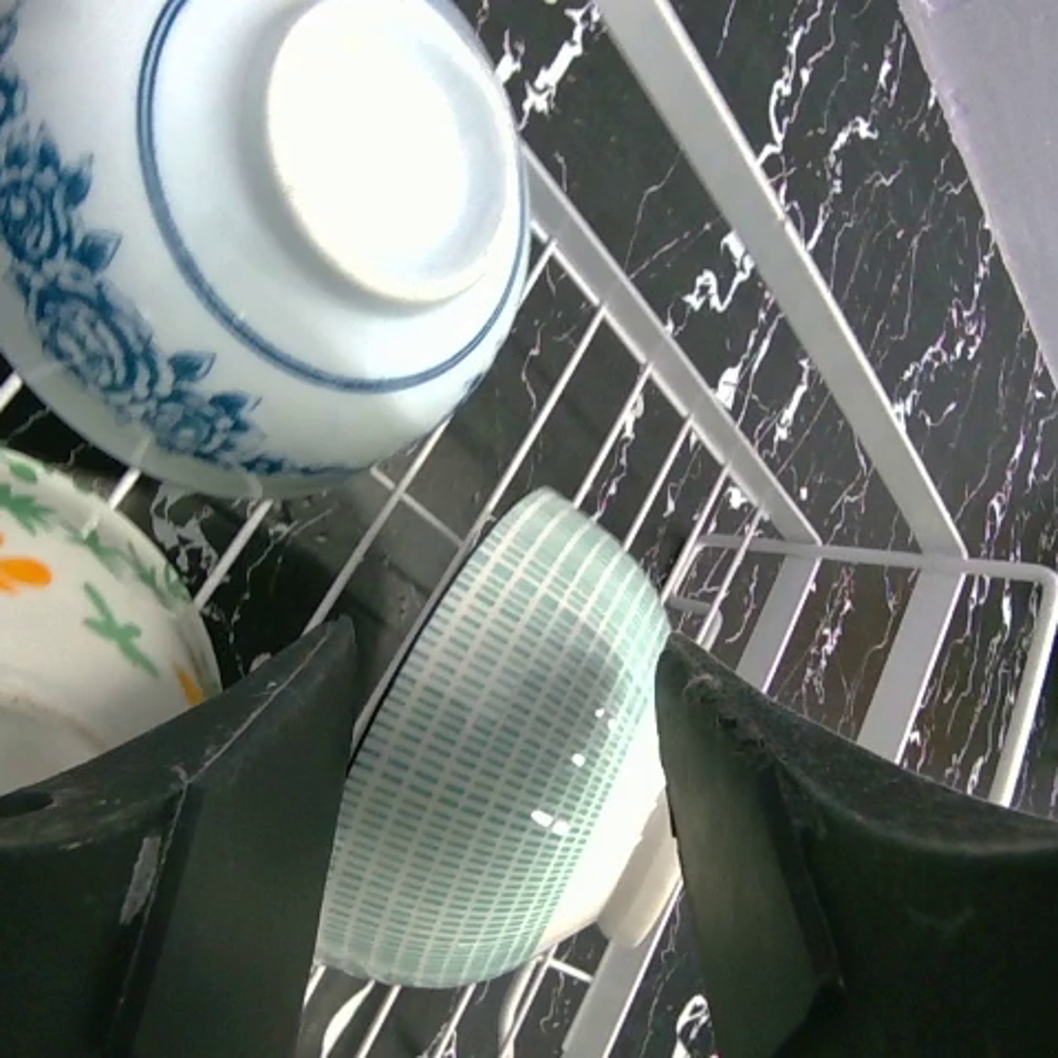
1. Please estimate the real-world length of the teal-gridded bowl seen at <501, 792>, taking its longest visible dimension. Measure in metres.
0.099
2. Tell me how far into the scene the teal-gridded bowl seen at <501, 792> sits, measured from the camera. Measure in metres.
0.157
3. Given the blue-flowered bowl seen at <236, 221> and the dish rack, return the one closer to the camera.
blue-flowered bowl
